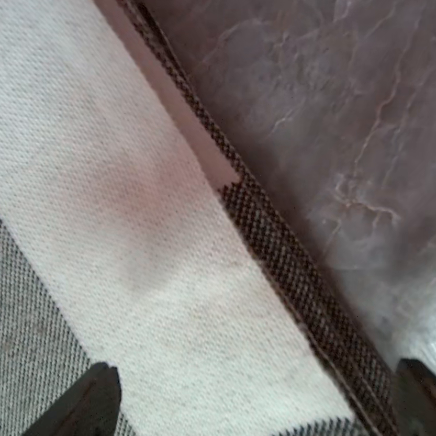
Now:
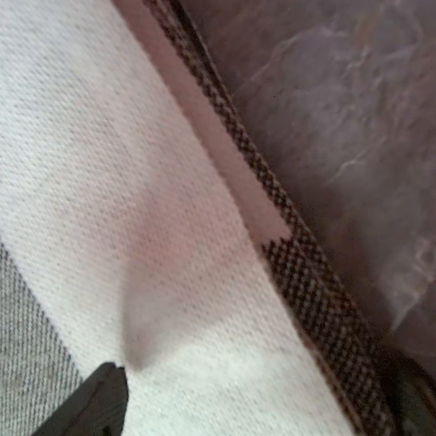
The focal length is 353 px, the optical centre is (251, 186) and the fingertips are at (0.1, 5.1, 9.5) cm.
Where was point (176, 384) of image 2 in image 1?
[152, 314]
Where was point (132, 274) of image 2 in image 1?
[113, 222]
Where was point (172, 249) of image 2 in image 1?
[146, 196]
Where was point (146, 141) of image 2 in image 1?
[122, 111]
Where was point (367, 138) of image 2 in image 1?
[292, 100]
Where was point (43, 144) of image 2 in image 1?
[35, 121]
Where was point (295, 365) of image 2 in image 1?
[246, 275]
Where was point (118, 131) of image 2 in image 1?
[99, 106]
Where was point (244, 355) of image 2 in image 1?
[206, 274]
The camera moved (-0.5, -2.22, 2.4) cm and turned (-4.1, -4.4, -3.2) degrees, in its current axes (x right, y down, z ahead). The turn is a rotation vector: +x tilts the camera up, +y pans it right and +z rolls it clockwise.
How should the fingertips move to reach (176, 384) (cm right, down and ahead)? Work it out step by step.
In image 1: (152, 314)
Lens distortion: small
Without the rotation = (152, 314) rotated by (4.1, 4.4, 3.2) degrees = (177, 279)
Parallax in y = 279 - 384 = -105 px
Pixels from centre = 279 - 186 = 93 px
Depth = (focal length × move down - pixels from centre × move ahead) / parallax = (353 × (-2.22) - 93 × 2.4) / (-105) = (-783.66 - 223.2) / (-105) = -1006.86 / (-105) = 9.6 cm
Right of the camera ≈ -2.1 cm
Down from the camera ≈ 5.0 cm
Offset = (right, down, depth) - fingertips = (-2.1, 5.0, 9.6) - (0.1, 5.1, 9.5) = (-2.2, -0.1, 0.1) cm
Would the fingertips close on that exact spot? maybe
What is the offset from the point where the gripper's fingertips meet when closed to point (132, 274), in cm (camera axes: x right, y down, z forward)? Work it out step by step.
In image 1: (113, 222)
Lens distortion: small
Without the rotation = (113, 222) rotated by (4.1, 4.4, 3.2) degrees = (143, 189)
Parallax in y = 189 - 274 = -85 px
Pixels from centre = 189 - 186 = 3 px
Depth = (focal length × move down - pixels from centre × move ahead) / parallax = (353 × (-2.22) - 3 × 2.4) / (-85) = (-783.66 - 7.2) / (-85) = -790.86 / (-85) = 9.3 cm
Right of the camera = (x - centre x) × depth / focal length = (132 - 251) × 9.3 / 353 = -3.1 cm
Down from the camera = (y - centre y) × depth / focal length = (274 - 186) × 9.3 / 353 = 2.3 cm
Offset = (right, down, depth) - fingertips = (-3.1, 2.3, 9.3) - (0.1, 5.1, 9.5) = (-3.2, -2.8, -0.2) cm
Would the fingertips close on that exact spot? no
